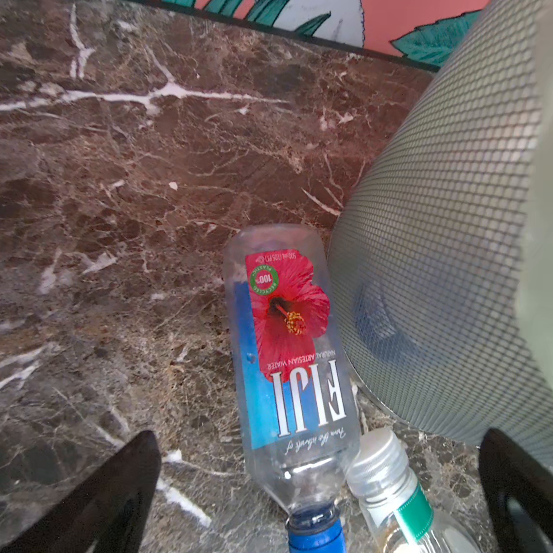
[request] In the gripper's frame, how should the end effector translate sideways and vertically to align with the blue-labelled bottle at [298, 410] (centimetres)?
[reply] left: 0.8, then down: 5.3
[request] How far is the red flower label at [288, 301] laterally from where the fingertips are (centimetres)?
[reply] left: 1.4
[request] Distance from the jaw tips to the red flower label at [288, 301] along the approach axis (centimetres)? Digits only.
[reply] 9.4
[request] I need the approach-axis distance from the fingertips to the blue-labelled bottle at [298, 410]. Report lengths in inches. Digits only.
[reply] 2.2
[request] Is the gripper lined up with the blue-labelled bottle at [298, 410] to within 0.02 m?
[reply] No
